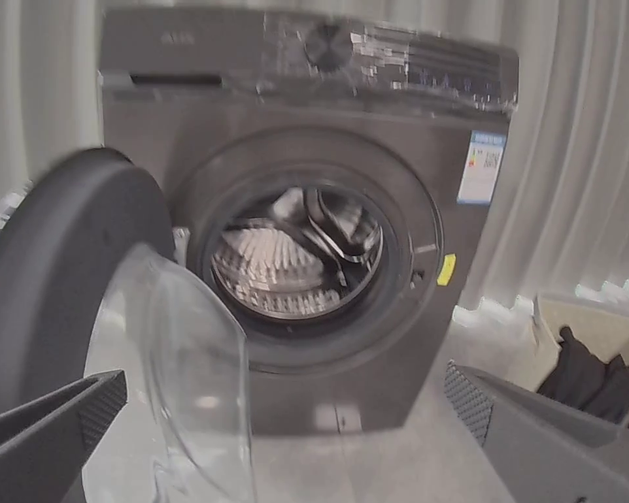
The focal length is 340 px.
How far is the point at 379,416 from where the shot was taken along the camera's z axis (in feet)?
2.431

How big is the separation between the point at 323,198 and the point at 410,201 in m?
0.301

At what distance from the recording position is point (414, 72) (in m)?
0.394

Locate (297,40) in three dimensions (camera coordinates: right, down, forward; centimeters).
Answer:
(-1.7, -25.1, 35.8)

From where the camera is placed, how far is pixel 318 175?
456mm

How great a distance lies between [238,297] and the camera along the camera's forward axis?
62.3cm

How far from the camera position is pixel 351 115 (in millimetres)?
414

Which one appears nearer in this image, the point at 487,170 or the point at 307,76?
the point at 307,76

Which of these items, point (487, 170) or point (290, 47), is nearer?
point (290, 47)

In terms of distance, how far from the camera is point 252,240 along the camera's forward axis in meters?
0.804

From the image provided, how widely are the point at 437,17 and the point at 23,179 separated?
3.924ft

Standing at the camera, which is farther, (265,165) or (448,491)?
(448,491)

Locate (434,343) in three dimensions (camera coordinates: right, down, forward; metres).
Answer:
(0.231, 0.179, 0.643)

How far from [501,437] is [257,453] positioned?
2.515 feet

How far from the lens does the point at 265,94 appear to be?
0.385 metres

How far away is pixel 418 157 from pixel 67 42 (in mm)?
836

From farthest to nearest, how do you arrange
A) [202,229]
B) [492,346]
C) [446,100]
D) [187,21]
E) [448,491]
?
[492,346] → [448,491] → [202,229] → [446,100] → [187,21]

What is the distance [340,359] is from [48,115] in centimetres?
88.8

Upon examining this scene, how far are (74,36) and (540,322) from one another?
1258mm

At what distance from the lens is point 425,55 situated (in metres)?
0.389

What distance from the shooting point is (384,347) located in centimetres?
62.6

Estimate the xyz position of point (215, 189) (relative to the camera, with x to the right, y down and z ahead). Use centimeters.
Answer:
(-13.5, -8.3, 44.6)

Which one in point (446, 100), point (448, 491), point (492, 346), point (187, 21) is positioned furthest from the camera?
point (492, 346)
